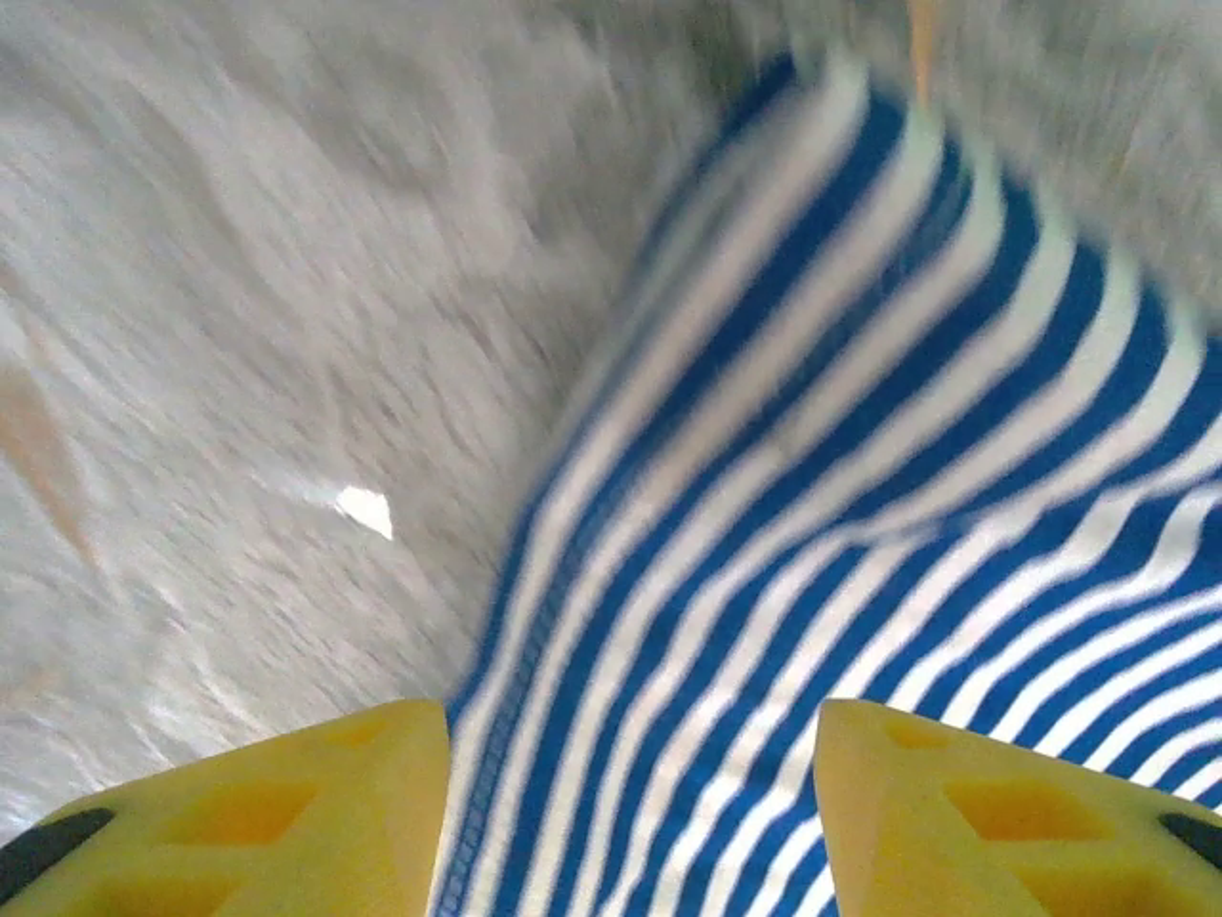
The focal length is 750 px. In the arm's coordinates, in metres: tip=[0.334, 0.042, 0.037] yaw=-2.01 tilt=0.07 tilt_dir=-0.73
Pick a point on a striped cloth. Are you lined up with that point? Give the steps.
Striped cloth: pixel (888, 449)
Going straight down, the gripper lands at: (627, 630)
Gap right in the image ≈ 0.036 m
Gap up in the image ≈ 0.030 m
Image right, in the arm's axes = (cos(yaw), sin(yaw)) = (cos(-2.01), sin(-2.01)) = (-0.425, -0.905)
Image up, in the arm's axes = (-sin(yaw), cos(yaw)) = (0.905, -0.425)
Move = gap right * image right + gap up * image up = 0.036 * (-0.425, -0.905) + 0.030 * (0.905, -0.425) = (0.012, -0.045) m
Goal = tip + move = (0.334, 0.042) + (0.012, -0.045) = (0.346, -0.003) m
Length of the move = sqrt(0.012^2 + (-0.045)^2) = 0.047 m
Lined up (within 0.02 m)? 0.047 >= 0.02, so no
